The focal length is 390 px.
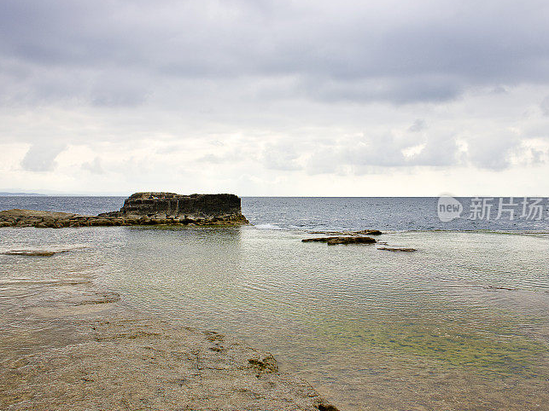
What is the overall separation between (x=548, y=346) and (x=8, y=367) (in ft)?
36.5

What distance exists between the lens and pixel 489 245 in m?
32.3

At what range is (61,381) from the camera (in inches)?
241

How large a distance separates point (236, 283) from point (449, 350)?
903 centimetres

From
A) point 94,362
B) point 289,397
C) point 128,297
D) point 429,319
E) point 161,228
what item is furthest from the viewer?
point 161,228

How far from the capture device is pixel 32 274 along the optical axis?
1684 cm

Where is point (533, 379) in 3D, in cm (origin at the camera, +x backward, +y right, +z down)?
(-698, 479, 324)

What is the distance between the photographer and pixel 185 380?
628 cm

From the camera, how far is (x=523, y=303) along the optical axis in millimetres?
12828

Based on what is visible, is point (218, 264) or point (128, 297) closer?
point (128, 297)

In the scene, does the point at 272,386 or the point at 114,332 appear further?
the point at 114,332

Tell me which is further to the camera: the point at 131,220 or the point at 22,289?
the point at 131,220

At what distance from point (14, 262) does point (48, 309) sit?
11648mm

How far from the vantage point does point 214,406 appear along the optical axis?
5.39 metres

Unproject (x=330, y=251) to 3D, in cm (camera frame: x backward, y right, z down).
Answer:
(-2689, 396, 329)

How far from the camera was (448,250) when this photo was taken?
2865cm

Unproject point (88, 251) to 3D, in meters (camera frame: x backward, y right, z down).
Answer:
(-25.58, -12.19, 3.08)

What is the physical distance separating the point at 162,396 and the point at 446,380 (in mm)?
4962

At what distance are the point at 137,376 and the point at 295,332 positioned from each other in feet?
13.8

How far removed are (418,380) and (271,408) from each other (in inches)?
121

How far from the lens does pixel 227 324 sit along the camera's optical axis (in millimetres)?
10109

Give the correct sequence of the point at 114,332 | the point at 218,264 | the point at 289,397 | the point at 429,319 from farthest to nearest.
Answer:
the point at 218,264, the point at 429,319, the point at 114,332, the point at 289,397

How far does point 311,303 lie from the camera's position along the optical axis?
12.4m
